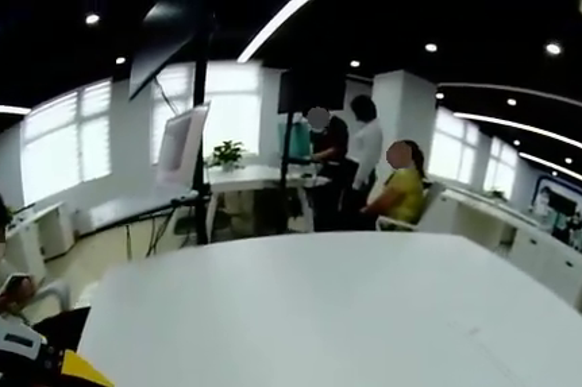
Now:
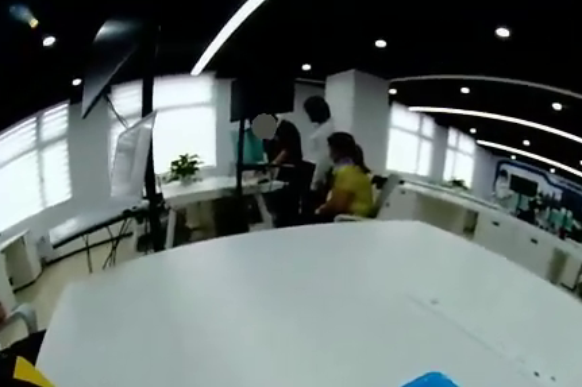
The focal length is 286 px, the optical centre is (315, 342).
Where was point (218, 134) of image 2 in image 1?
[262, 123]
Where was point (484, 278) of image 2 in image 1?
[520, 306]
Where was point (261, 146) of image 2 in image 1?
[308, 140]
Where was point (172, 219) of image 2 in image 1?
[212, 204]
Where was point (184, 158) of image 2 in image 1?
[227, 144]
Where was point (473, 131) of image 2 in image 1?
[516, 143]
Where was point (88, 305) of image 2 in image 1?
[132, 297]
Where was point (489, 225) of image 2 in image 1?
[526, 243]
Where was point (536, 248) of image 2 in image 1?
[570, 271]
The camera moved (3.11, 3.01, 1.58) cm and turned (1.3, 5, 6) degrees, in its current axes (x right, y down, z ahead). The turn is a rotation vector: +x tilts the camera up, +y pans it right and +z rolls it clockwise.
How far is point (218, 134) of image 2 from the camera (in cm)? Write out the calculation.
In image 1: (262, 123)
Lens distortion: too large to triangulate
Depth ≈ 310.6 cm
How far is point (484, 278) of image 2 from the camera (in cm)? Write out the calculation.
In image 1: (520, 306)
Lens distortion: too large to triangulate
Depth ≈ 55.6 cm
